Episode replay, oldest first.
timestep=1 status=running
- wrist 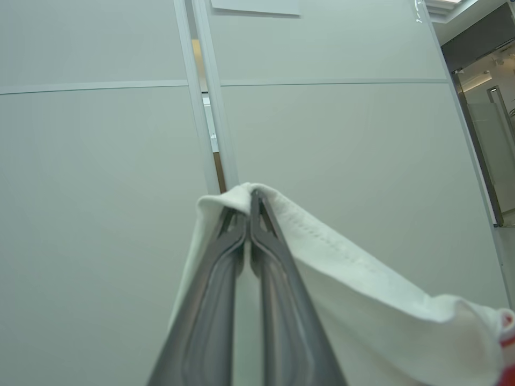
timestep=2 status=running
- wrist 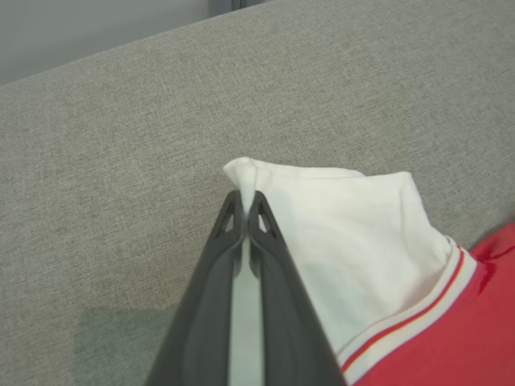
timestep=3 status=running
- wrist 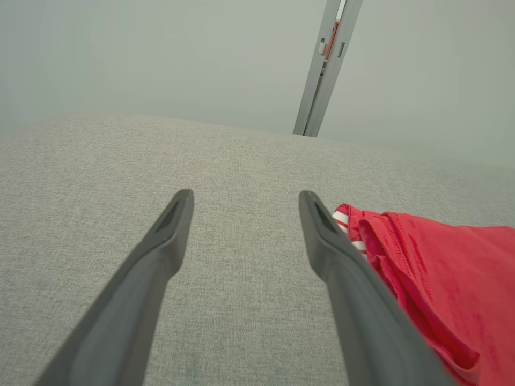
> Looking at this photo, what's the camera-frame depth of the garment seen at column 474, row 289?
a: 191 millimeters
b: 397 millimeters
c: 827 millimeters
a
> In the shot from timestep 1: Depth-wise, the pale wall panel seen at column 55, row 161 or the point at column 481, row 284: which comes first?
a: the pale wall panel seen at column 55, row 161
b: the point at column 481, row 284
a
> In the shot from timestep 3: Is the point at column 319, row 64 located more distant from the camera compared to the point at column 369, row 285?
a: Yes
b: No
a
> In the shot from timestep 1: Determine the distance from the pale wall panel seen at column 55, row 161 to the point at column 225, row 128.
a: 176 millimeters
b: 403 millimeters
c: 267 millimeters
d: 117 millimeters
b
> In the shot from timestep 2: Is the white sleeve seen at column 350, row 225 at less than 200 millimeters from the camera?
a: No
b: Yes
b
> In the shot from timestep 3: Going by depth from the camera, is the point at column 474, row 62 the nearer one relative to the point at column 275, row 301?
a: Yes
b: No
b
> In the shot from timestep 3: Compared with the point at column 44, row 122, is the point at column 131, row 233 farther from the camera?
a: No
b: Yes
a
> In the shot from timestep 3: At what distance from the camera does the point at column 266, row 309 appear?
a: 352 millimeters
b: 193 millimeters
b
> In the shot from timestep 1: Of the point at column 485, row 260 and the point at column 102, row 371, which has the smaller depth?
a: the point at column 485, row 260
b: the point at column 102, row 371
b
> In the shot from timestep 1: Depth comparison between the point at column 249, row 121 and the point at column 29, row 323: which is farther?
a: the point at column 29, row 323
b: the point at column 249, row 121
b
